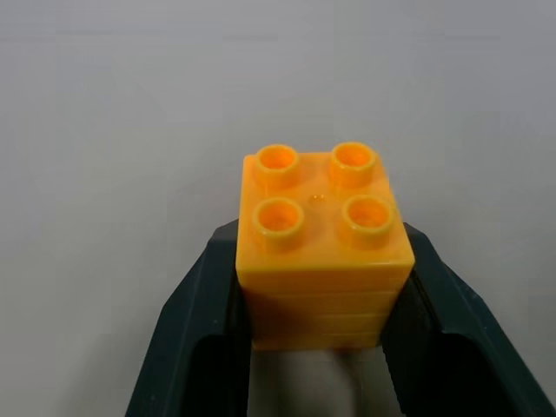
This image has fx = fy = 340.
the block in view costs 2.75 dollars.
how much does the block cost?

2.75 dollars

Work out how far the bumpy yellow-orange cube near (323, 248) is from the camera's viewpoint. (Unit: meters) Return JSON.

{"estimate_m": 0.063}

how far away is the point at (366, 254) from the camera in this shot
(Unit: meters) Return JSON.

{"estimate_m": 0.062}

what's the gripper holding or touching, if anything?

a yellow-orange toy block

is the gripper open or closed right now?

partly open, closed around something

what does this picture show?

a yellow-orange toy building block with four round studs on top sits between two dark gripper fingers above a plain grey surface.

